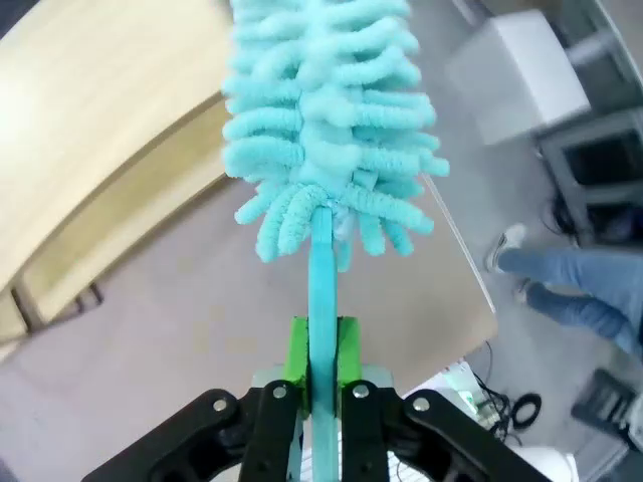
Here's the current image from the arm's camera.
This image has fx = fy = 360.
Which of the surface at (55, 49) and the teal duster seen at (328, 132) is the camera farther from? surface at (55, 49)
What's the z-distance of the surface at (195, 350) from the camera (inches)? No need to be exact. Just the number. 22
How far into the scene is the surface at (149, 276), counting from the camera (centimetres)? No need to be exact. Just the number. 55
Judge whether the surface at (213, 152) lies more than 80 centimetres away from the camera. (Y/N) N
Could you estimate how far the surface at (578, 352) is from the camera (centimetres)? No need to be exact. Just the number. 162
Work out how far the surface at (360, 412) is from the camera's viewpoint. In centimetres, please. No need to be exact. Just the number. 9
